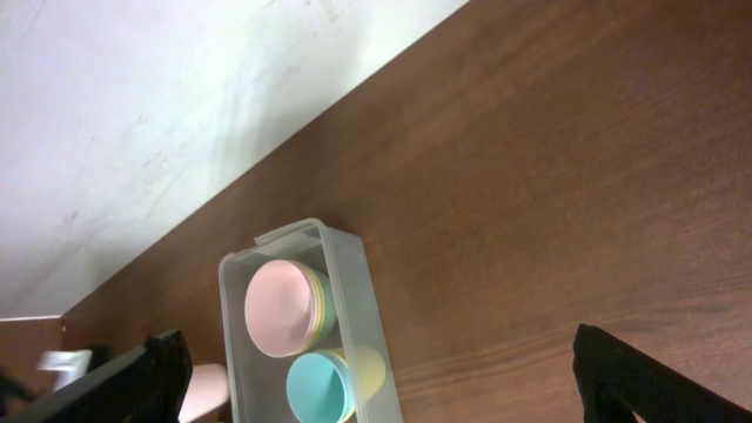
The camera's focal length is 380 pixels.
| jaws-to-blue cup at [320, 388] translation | Left: 2in, then down: 10in, then forward: 8in |
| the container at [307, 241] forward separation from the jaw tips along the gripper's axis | 14in |
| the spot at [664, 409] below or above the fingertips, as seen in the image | Below |
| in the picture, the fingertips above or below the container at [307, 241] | Below |
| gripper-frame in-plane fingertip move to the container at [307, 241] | Left: 3in, then down: 7in |
